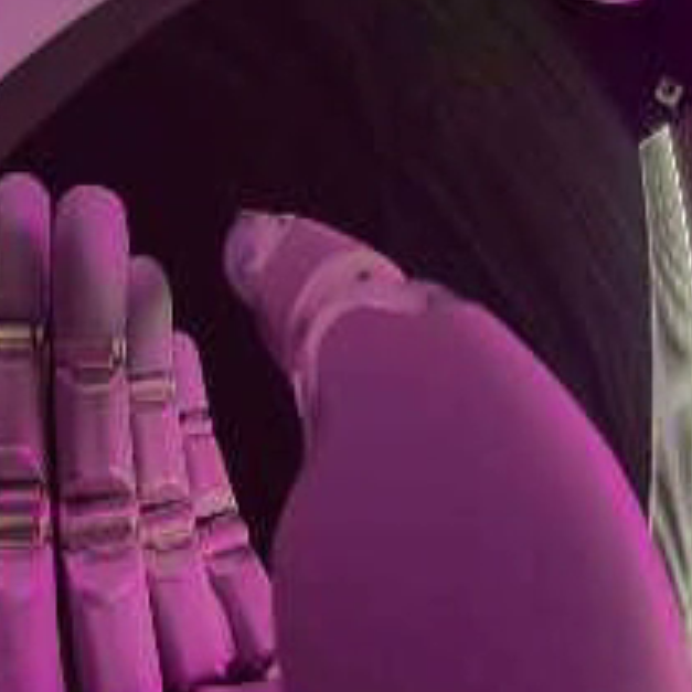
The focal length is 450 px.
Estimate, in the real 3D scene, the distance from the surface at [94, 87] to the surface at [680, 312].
approx 2.2 meters
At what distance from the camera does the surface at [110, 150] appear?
The surface at [110, 150] sits about 0.3 meters away.
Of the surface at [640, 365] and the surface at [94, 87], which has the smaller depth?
The surface at [94, 87] sits closer.
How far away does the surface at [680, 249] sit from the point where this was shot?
Roughly 1.9 meters from the viewpoint.
